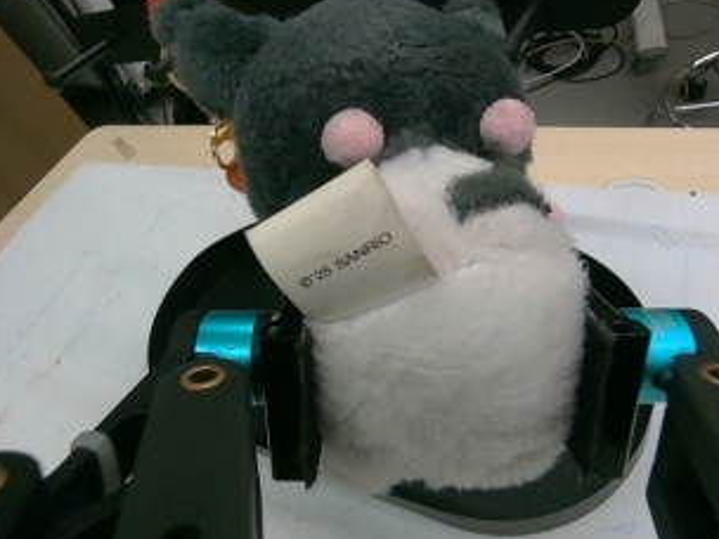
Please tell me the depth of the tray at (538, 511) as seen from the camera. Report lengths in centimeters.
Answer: 20.4 centimeters.
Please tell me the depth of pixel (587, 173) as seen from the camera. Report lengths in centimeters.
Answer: 36.0 centimeters.
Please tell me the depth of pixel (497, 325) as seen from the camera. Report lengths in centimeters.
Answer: 7.6 centimeters.
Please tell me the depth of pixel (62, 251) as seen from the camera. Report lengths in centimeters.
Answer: 48.7 centimeters.
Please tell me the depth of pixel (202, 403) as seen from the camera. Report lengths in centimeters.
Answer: 6.5 centimeters.
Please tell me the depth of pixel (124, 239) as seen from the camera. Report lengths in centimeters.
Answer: 46.7 centimeters.
